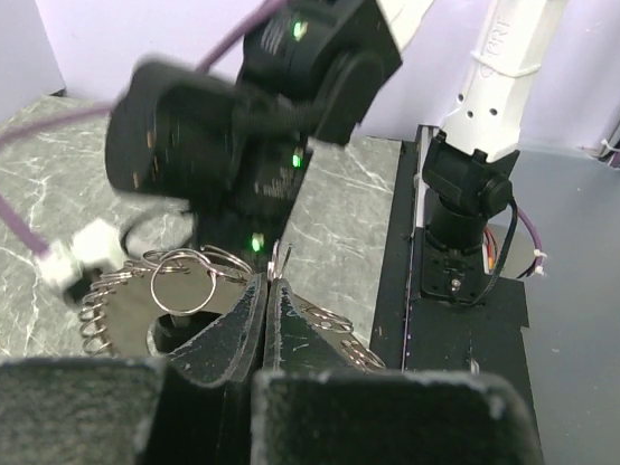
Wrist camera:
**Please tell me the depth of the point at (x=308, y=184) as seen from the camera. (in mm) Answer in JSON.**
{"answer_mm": 642}

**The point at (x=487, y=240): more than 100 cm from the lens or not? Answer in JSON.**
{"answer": false}

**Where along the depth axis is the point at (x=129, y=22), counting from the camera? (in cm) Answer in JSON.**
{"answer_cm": 75.8}

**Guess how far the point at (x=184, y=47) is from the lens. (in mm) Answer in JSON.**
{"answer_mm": 769}

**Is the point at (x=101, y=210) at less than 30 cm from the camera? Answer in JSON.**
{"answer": false}

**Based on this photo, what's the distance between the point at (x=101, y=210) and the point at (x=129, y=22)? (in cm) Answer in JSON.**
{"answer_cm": 38.4}

